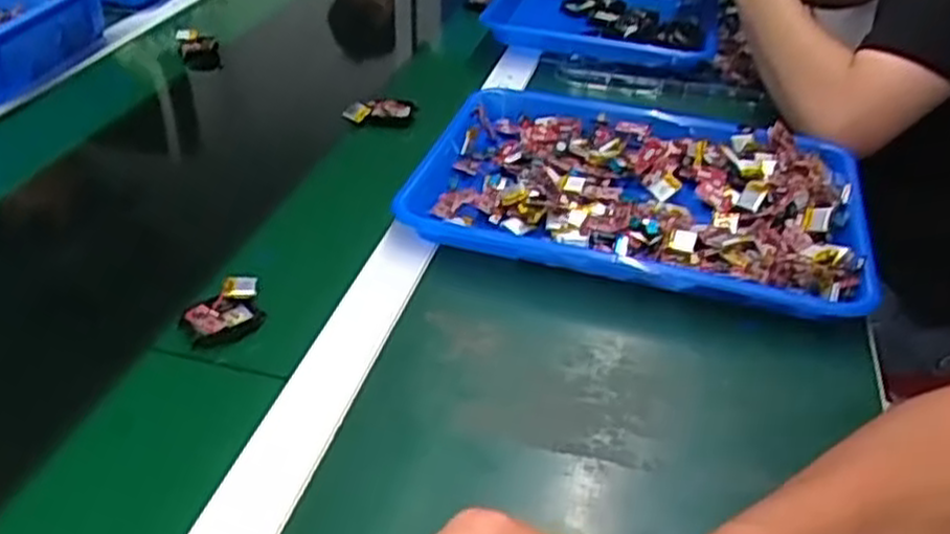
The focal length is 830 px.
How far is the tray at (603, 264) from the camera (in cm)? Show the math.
Endpoints: (401, 186), (880, 282)
Actual size ≈ 38.6 cm
Size in pixels = sqrt((880 - 401)^2 + (282 - 186)^2) = 489 px
Distance = focal length * actual size / size in pixels = 830 * 38.6 / 489 = 65.5 cm
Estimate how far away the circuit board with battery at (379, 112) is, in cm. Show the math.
Endpoints: (343, 111), (414, 113)
Actual size ≈ 6.8 cm
Size in pixels = sqrt((414 - 343)^2 + (113 - 111)^2) = 71 px
Distance = focal length * actual size / size in pixels = 830 * 6.8 / 71 = 79.5 cm
